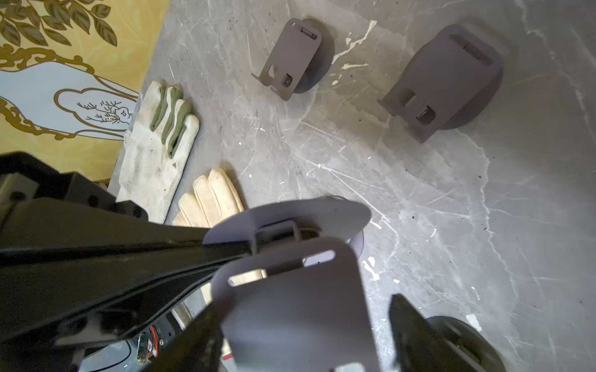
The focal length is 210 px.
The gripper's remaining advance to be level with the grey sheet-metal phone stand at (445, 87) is 5.8 inches.
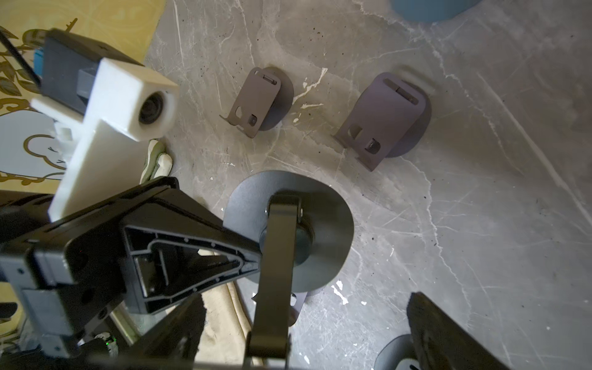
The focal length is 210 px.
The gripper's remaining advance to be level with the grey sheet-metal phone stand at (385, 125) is 6.1 inches.
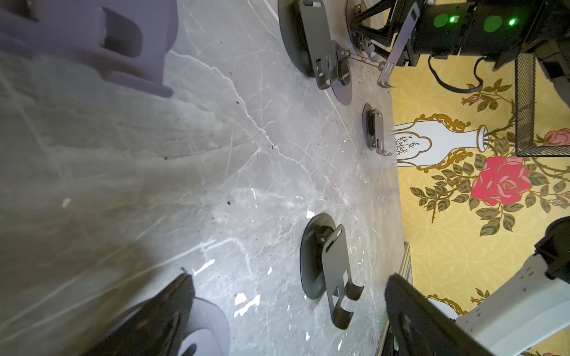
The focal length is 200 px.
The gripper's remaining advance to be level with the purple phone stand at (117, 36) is 1.3 inches.
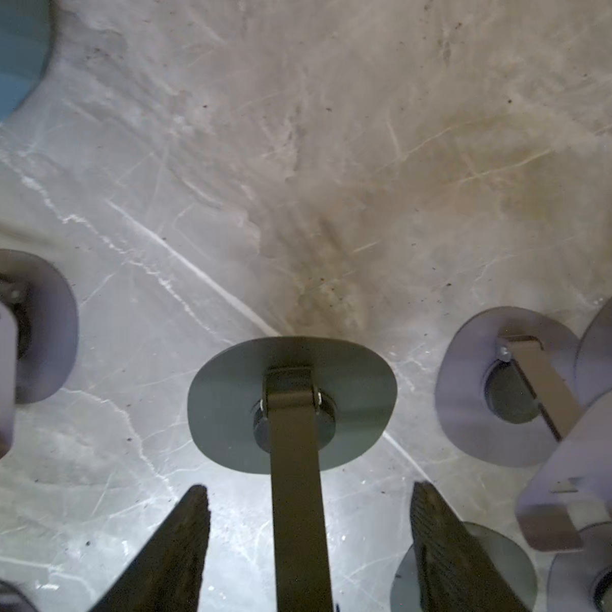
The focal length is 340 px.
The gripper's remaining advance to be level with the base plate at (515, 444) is 3.3 inches.
